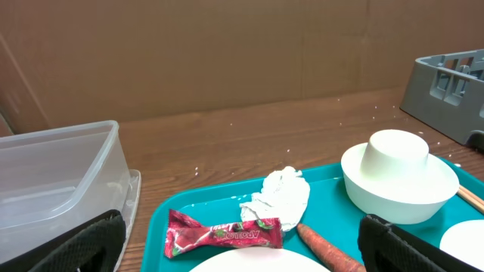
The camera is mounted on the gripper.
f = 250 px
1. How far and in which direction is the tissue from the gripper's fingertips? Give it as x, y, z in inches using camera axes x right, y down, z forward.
[1.7, 1.7, 7.4]
